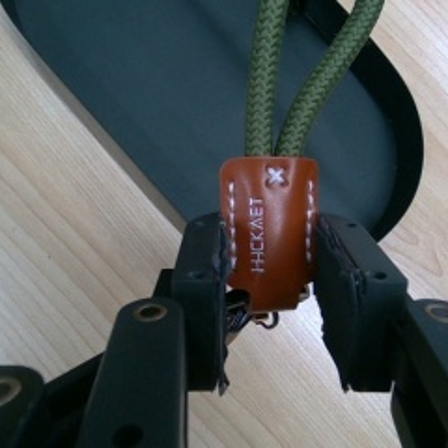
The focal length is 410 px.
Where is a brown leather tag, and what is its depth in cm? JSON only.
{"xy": [267, 183], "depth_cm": 9.3}
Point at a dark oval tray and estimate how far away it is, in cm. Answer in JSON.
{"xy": [148, 56], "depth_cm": 25.7}
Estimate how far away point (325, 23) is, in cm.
26.1
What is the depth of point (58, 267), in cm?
24.0
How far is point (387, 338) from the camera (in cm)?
7.6
